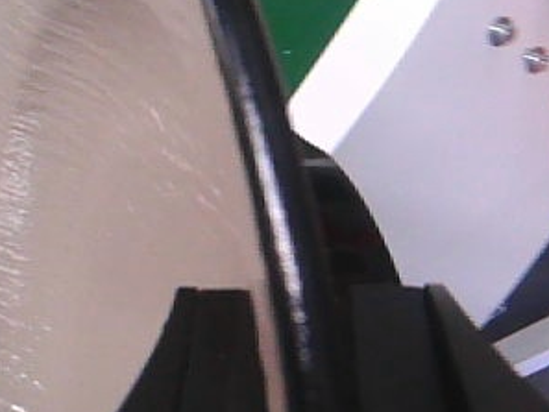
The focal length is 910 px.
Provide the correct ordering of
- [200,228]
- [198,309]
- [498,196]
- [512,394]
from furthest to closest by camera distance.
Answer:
[498,196] > [200,228] > [198,309] > [512,394]

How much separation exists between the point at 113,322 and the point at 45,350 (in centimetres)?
3.3

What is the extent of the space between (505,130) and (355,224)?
0.394m

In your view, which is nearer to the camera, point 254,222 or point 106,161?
point 254,222

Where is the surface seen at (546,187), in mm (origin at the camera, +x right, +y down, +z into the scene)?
(165, -11, 556)

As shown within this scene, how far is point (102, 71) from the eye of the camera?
0.190m

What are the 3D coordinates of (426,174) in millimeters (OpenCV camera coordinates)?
(85, -18, 513)

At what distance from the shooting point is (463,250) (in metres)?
0.542

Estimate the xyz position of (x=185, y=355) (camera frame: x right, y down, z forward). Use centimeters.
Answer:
(-1.0, 1.6, 10.2)

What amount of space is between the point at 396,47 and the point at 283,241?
0.393 m

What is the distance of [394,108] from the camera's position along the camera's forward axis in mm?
490

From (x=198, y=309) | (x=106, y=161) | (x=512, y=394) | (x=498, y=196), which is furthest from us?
(x=498, y=196)

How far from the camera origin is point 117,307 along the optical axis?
0.199 meters

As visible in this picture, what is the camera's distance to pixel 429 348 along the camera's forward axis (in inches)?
3.93

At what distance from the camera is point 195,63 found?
149mm

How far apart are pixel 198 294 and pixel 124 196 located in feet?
0.266

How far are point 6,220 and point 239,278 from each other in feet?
0.372

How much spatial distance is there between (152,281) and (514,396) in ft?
0.339

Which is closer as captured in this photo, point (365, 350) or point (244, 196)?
point (365, 350)

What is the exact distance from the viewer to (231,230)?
140mm

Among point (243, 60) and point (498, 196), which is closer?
point (243, 60)

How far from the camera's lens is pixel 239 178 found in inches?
5.09

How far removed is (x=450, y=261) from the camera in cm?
54.1
